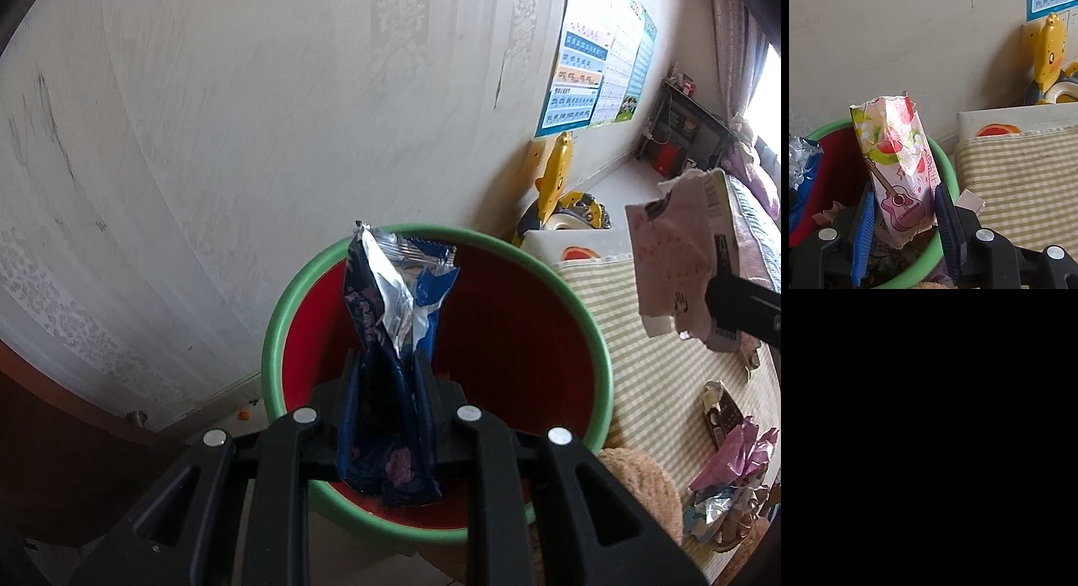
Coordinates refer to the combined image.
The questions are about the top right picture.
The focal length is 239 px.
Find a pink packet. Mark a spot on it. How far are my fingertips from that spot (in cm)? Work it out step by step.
Where the fingertips would meet: pixel (907, 197), depth ≈ 12.9 cm
Pink packet: pixel (900, 173), depth ≈ 11.3 cm
Forward = object depth − fingertip depth = 11.3 − 12.9 = -1.6 cm
Right of the fingertips ≈ -0.3 cm
Down from the fingertips ≈ -1.7 cm
Total distance = √(forward² + right² + down²) = √((-1.6)² + (-0.3)² + (-1.7)²) = 2.4 cm
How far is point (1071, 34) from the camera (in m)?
0.700
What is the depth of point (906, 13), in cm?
42.6
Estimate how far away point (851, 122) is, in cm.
34.2
